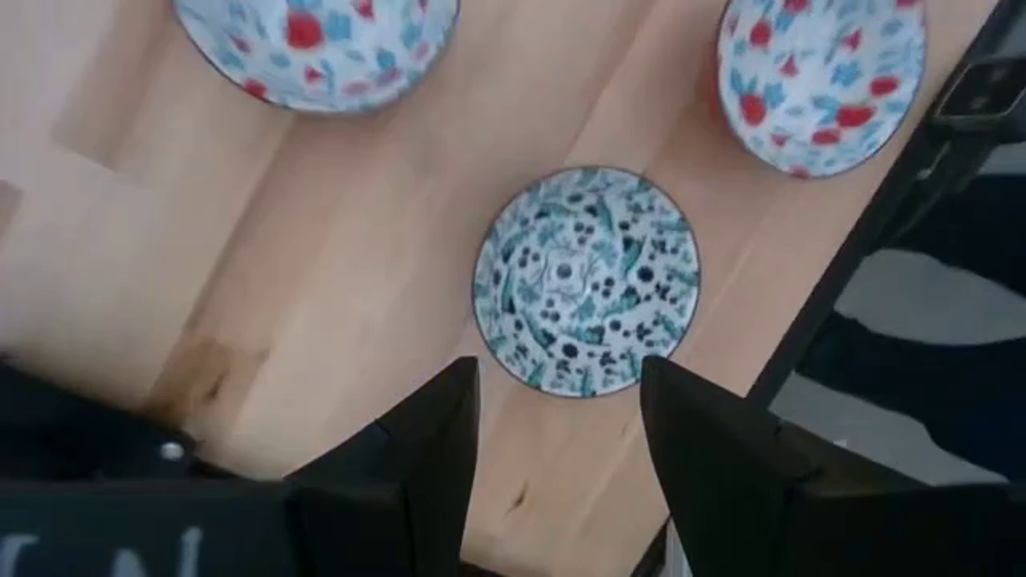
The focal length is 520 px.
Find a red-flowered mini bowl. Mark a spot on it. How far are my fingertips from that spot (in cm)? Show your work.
Where the fingertips would meet: at (565, 384), depth ≈ 11.0 cm
Red-flowered mini bowl: at (318, 55), depth ≈ 25.8 cm
Forward = object depth − fingertip depth = 25.8 − 11.0 = 14.8 cm
Right of the fingertips ≈ -11.0 cm
Down from the fingertips ≈ -13.9 cm
Total distance = √(forward² + right² + down²) = √(14.8² + (-11.0)² + (-13.9)²) = 23.1 cm
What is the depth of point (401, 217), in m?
0.295
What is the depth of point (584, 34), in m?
0.293
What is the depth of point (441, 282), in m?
0.307
